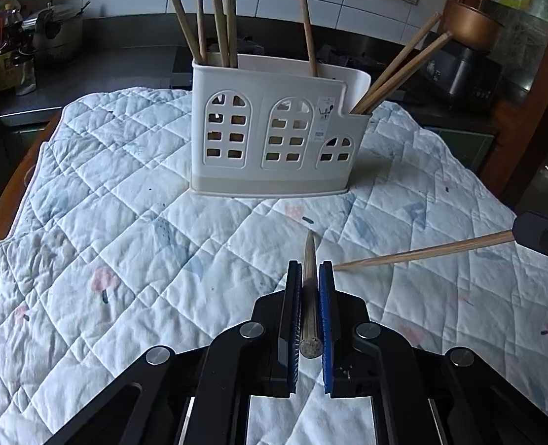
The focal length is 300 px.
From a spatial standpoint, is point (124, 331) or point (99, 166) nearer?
point (124, 331)

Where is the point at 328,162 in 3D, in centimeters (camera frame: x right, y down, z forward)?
(6.2, -6.8, 33.7)

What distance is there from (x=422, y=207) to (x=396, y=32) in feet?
3.635

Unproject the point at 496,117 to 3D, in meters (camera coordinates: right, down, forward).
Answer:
(0.858, -0.396, 0.898)

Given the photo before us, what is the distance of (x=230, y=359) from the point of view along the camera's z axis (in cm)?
7.3

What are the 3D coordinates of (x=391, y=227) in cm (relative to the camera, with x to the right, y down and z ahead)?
(13.9, 0.7, 34.3)

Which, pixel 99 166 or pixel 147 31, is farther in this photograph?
pixel 147 31

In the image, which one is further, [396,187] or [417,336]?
[396,187]

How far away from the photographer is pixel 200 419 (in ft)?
0.177

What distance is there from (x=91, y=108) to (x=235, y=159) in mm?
358

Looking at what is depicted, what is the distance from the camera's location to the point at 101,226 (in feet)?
0.917

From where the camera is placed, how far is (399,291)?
27.2 centimetres

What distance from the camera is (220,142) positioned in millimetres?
296

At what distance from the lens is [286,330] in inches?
3.33

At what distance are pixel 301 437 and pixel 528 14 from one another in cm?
143.4

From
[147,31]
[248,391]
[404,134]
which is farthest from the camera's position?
[147,31]

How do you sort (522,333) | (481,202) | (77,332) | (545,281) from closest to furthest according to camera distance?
(77,332), (522,333), (545,281), (481,202)

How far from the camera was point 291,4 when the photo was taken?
913mm

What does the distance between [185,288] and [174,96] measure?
41.9 cm

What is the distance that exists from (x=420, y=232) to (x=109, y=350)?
1.153 feet

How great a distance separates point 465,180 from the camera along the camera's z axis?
1.484 feet

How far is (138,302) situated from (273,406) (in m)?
0.133

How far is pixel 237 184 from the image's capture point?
0.333m
